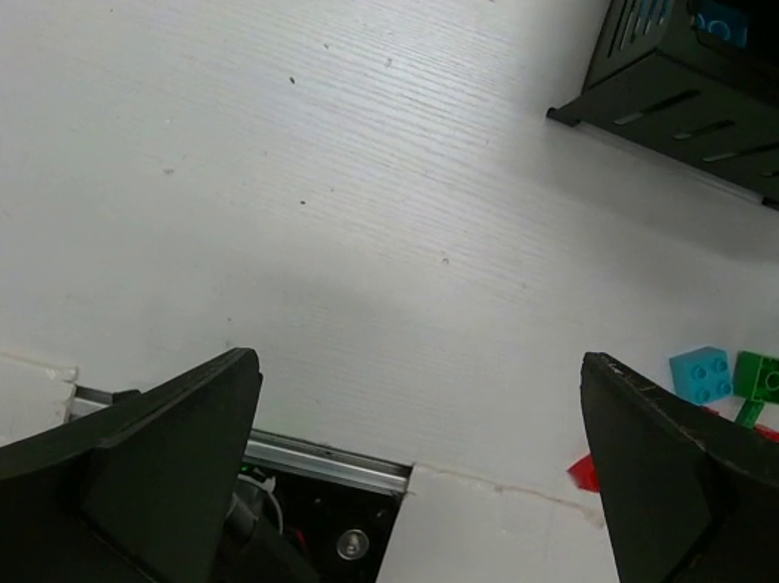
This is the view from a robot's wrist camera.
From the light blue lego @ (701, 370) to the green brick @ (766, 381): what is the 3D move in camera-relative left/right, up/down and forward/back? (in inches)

2.0 to the right; 0.3 down; 0.4 forward

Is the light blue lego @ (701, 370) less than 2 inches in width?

Yes

